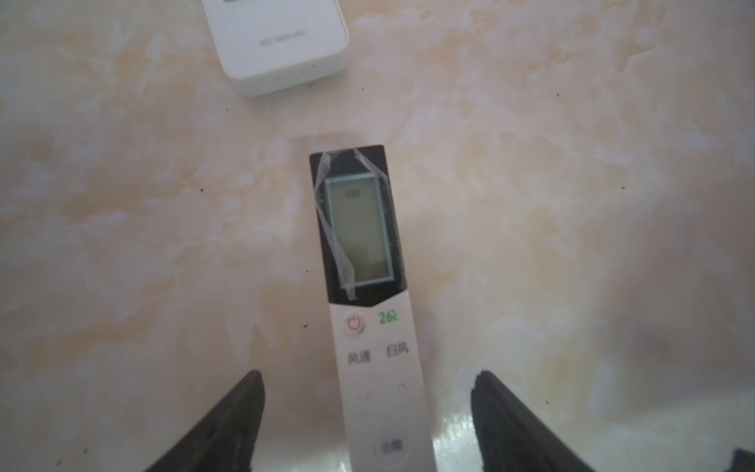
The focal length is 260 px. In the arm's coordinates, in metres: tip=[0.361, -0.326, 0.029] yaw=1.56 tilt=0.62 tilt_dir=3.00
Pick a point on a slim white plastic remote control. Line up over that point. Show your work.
Slim white plastic remote control: at (386, 415)
Spot straight below the gripper: (365, 388)
Error right in the picture ~ 0.008 m
Error up in the picture ~ -0.008 m
Picture right, in the arm's axes = (cos(yaw), sin(yaw)) = (cos(1.56), sin(1.56)) = (0.011, 1.000)
Picture up, in the arm's axes = (-sin(yaw), cos(yaw)) = (-1.000, 0.011)
Move = error right * picture right + error up * picture up = 0.008 * (0.011, 1.000) + (-0.008) * (-1.000, 0.011) = (0.008, 0.008) m
New position = tip + move = (0.361, -0.326) + (0.008, 0.008) = (0.369, -0.318) m
Length of the move = sqrt(0.008**2 + 0.008**2) = 0.011 m
Lined up already (within 0.02 m)? 0.011 < 0.02, so yes
